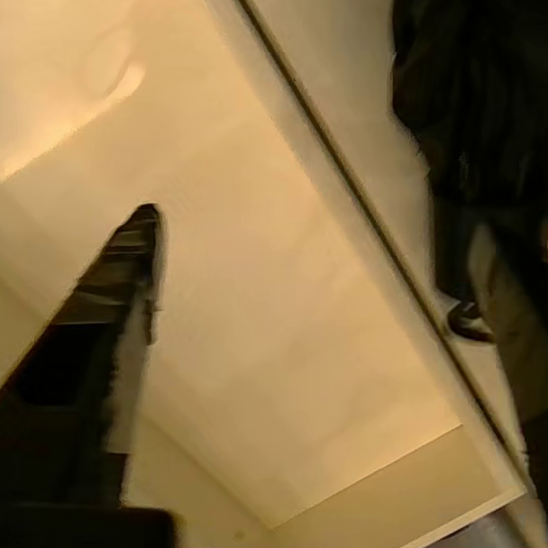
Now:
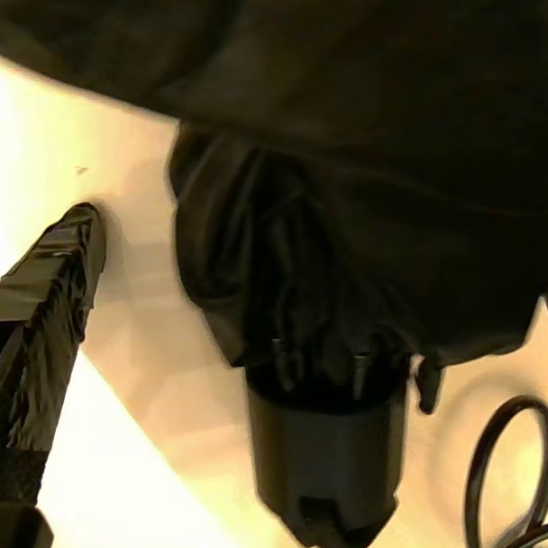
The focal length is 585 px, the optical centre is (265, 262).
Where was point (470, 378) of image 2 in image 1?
out of view
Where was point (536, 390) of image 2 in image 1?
out of view
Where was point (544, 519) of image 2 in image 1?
out of view
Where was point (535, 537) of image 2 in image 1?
out of view
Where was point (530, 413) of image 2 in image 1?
out of view
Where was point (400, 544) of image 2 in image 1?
out of view
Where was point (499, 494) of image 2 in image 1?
out of view
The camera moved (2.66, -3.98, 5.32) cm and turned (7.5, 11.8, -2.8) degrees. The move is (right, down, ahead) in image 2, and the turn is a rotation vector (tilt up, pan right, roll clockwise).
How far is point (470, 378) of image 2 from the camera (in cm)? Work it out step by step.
Match in image 1: out of view, so can't triangulate
Depth by eye ≈ 18.8 cm
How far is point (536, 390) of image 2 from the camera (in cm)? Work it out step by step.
Match in image 1: out of view, so can't triangulate
Depth by eye ≈ 20.0 cm
